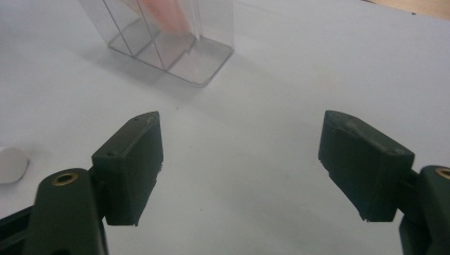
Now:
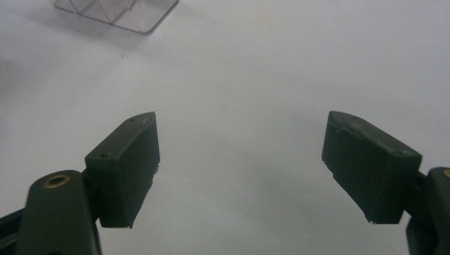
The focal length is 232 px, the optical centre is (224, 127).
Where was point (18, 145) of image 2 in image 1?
hidden
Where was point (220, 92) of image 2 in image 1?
[282, 162]
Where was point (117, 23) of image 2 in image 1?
[171, 71]
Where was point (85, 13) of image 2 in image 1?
[138, 56]
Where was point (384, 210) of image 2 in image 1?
on the gripper
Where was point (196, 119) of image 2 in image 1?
[258, 191]
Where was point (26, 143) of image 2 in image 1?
hidden
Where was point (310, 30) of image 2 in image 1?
[373, 97]
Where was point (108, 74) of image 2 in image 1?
[163, 128]
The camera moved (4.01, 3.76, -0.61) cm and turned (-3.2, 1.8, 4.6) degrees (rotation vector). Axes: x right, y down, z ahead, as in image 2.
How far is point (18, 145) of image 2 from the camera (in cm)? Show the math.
Same point in image 1: hidden, so can't triangulate
Depth by eye: about 16.3 cm
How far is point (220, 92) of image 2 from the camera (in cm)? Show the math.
Same point in image 1: (282, 162)
Lens distortion: small
Without the rotation = (282, 162) rotated by (3.2, -1.8, -4.6) degrees = (276, 144)
Disparity in x = 276 - 220 = 56 px
Pixels from centre = 276 - 224 = 52 px
Depth = (focal length * move right - pixels from centre * move ahead) / disparity = (232 * 4.01 - 52 * (-0.61)) / 56 = (930.32 - (-31.72)) / 56 = 962.04 / 56 = 17.2 cm
